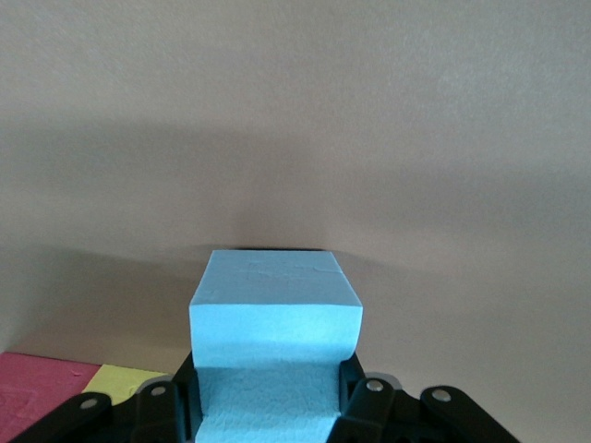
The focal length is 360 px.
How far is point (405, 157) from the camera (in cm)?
17.2
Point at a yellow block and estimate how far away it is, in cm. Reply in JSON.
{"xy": [117, 382], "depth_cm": 20.1}
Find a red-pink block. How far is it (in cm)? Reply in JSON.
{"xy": [35, 383], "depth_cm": 19.3}
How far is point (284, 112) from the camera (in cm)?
16.6
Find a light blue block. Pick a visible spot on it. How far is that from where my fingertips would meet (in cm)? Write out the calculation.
Where the fingertips would meet: at (274, 353), depth: about 16.4 cm
Light blue block: at (275, 314), depth: about 12.0 cm
Ahead = object depth - fingertip depth = 12.0 - 16.4 = -4.4 cm
Right of the fingertips: about 0.3 cm
Down from the fingertips: about -2.9 cm
Distance = sqrt(ahead^2 + right^2 + down^2) = sqrt((-4.4)^2 + 0.3^2 + (-2.9)^2) = 5.3 cm
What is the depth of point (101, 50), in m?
0.159
